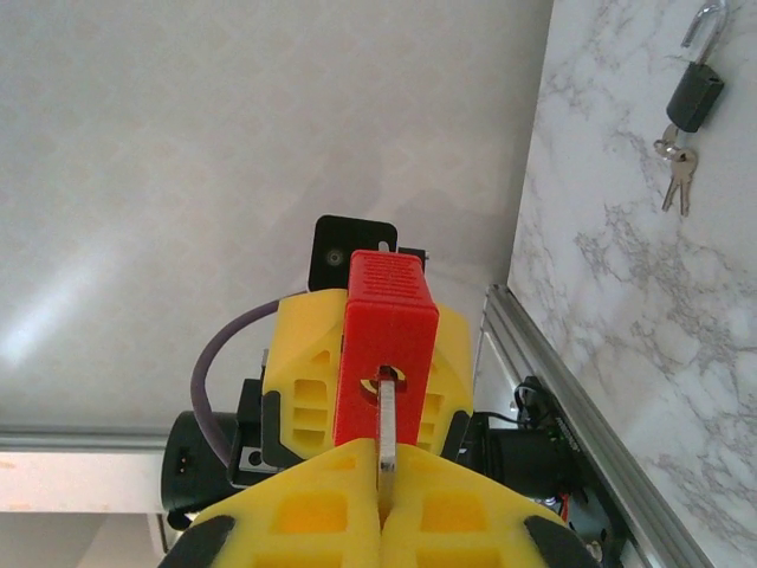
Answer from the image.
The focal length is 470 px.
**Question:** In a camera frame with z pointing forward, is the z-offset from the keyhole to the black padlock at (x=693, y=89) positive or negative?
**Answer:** positive

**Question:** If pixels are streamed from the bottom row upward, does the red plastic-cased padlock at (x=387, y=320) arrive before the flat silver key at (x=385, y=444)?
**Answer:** no

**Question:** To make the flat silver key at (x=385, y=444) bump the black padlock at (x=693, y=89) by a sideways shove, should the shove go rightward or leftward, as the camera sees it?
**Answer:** rightward

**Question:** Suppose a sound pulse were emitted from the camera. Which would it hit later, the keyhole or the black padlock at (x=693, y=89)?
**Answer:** the black padlock

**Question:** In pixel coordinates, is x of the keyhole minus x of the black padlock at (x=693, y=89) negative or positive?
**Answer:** negative

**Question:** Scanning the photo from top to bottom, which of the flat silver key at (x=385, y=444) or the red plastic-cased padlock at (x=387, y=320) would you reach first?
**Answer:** the red plastic-cased padlock

